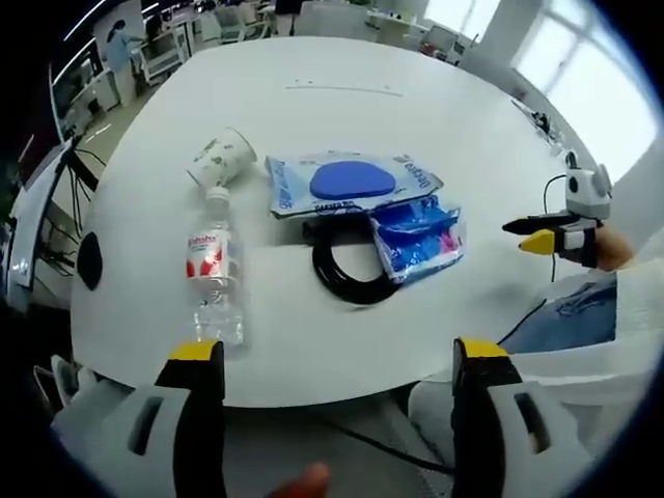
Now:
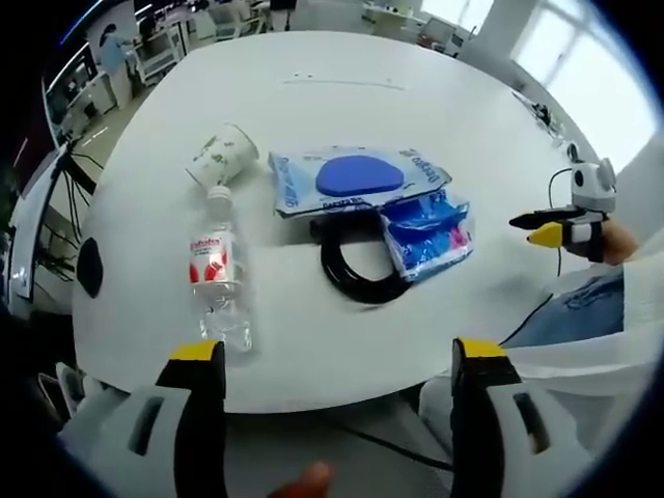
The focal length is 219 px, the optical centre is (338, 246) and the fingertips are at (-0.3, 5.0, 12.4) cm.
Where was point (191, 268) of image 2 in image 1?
[188, 263]
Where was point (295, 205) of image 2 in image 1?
[289, 206]
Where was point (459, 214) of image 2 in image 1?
[449, 219]
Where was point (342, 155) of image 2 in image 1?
[337, 160]
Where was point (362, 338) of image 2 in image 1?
[352, 338]
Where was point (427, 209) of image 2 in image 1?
[419, 213]
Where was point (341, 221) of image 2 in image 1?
[333, 223]
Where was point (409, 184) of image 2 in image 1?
[400, 189]
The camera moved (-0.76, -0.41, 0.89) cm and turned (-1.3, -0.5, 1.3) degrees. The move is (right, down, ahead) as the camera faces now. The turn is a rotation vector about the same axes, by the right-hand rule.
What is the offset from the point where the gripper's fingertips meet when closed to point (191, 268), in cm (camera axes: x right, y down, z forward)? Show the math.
Match in image 1: (188, 263)
Lens distortion: too large to triangulate
Estimated depth ≈ 16.6 cm
Right of the camera ≈ -13.4 cm
Down from the camera ≈ 2.0 cm
From the fingertips = (right, down, depth) - fingertips = (-13.4, 2.0, 16.6) - (-0.3, 5.0, 12.4) = (-13.1, -3.0, 4.2) cm
Between the fingers? no
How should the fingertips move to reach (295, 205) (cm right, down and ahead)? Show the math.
Match in image 1: (289, 206)
Lens distortion: small
Without the rotation = (289, 206) rotated by (1.3, 0.5, -1.3) degrees = (290, 202)
Shift in x = 290 - 295 = -5 px, too small to triangulate
Estimated depth ≈ 21.7 cm
Right of the camera ≈ -4.4 cm
Down from the camera ≈ -4.2 cm
From the fingertips = (right, down, depth) - fingertips = (-4.4, -4.2, 21.7) - (-0.3, 5.0, 12.4) = (-4.1, -9.2, 9.3) cm
Between the fingers? no
